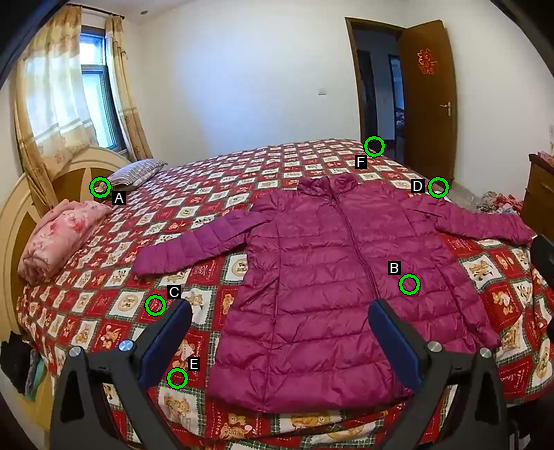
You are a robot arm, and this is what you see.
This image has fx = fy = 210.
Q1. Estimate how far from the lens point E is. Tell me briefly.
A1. About 9.3 inches.

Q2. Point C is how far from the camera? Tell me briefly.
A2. About 13.9 inches.

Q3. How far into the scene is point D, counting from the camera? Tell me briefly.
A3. Roughly 75.4 inches from the viewpoint.

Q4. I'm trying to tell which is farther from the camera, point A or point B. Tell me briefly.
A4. Point A is the farther one.

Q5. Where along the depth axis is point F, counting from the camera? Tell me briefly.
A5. About 139.5 inches from the camera.

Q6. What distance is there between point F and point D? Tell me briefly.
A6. I get 79.2 inches.

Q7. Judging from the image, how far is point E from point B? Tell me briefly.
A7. Somewhere around 15.4 inches.

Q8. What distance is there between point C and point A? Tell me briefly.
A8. approx 57.7 inches

